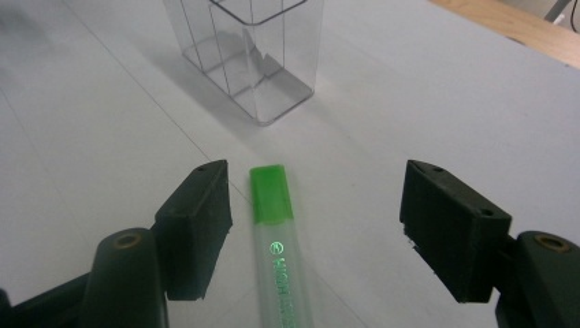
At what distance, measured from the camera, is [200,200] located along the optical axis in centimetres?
7.4

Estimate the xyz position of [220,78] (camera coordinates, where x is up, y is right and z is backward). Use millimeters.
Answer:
(68, -55, -237)

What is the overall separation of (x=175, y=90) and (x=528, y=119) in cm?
29.1

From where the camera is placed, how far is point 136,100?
0.815ft

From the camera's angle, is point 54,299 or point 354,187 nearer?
point 54,299

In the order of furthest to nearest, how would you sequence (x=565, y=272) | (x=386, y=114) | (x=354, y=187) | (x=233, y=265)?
(x=386, y=114) > (x=354, y=187) > (x=233, y=265) > (x=565, y=272)

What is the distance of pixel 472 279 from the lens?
70mm

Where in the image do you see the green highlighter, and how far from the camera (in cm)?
(278, 246), 16.8 cm

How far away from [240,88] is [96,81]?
0.143 meters

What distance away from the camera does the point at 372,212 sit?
0.638ft

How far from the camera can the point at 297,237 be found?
7.31 inches

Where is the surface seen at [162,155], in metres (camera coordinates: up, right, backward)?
(0.006, -0.094, -0.218)

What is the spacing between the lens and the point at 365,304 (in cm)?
16.6

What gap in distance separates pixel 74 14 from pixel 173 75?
16.3 cm

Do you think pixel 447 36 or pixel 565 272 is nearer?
pixel 565 272

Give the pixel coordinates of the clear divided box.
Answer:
(246, 55)

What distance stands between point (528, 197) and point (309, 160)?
151 mm

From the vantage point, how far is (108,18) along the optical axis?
0.316 meters

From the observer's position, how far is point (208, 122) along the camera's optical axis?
0.770ft
